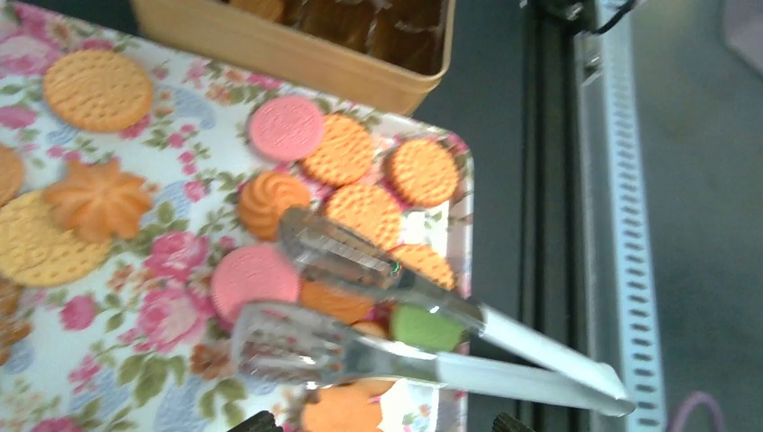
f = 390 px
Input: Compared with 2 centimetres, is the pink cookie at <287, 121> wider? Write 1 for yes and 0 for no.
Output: 1
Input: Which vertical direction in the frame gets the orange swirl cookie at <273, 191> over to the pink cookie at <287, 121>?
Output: up
